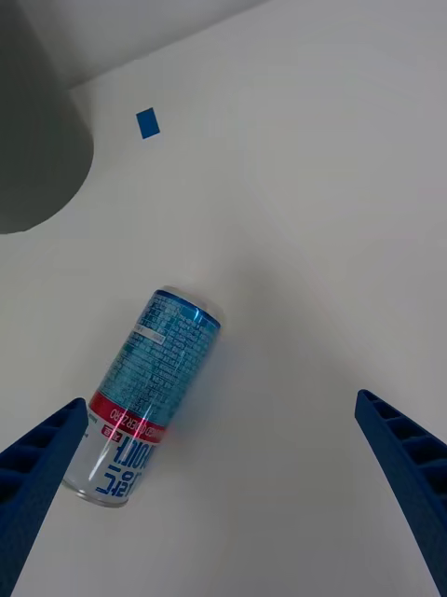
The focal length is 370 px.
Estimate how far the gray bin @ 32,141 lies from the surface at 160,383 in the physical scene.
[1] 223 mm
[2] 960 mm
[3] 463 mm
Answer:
1
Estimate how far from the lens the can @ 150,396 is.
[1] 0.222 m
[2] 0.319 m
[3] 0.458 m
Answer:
1
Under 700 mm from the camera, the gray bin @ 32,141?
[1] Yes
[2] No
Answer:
1
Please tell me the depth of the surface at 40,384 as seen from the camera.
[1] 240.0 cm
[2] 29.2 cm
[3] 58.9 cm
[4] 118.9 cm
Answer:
2
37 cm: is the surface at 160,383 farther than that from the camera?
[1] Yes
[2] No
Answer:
2
